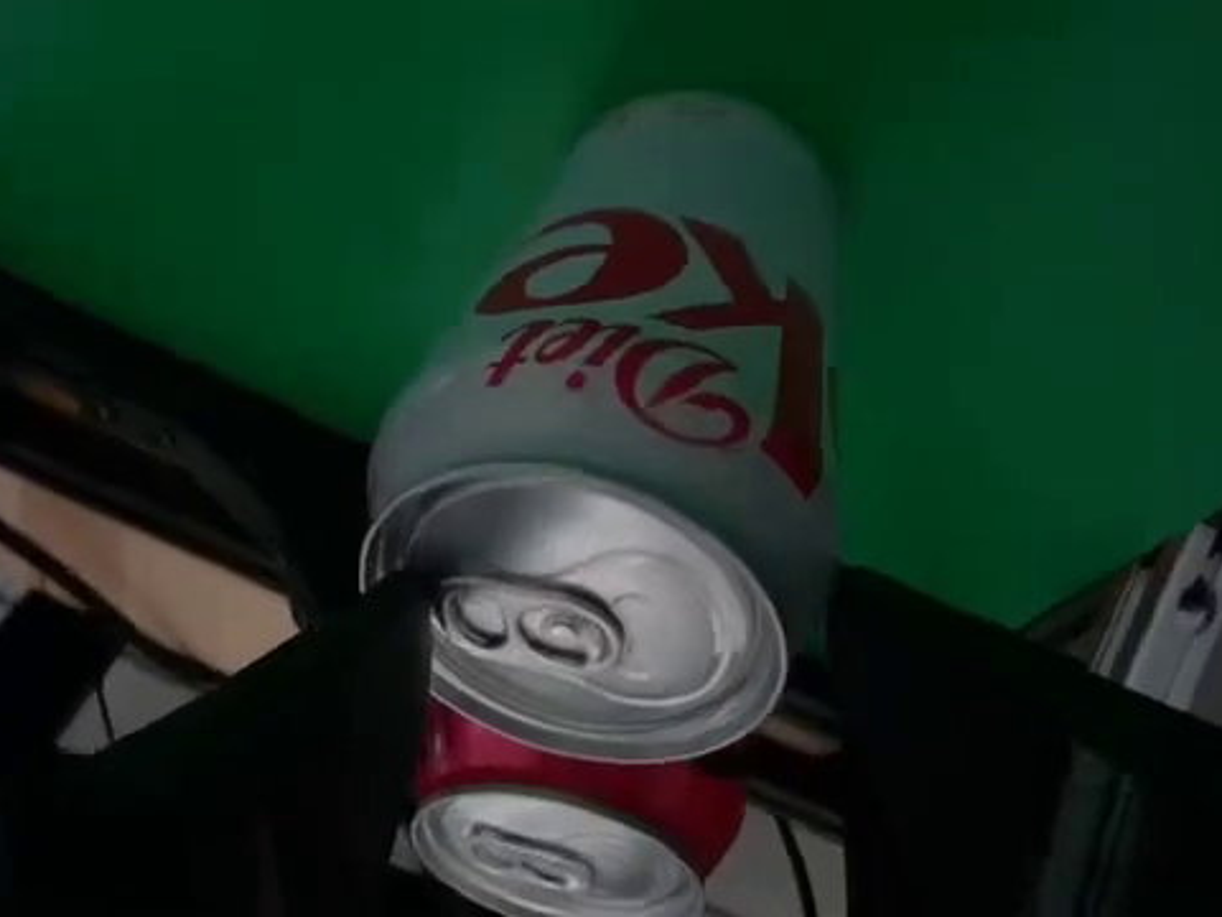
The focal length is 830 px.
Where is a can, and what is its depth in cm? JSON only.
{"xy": [602, 469], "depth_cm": 9.4}
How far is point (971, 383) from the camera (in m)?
0.199
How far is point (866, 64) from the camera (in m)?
0.160
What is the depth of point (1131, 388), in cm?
19.0
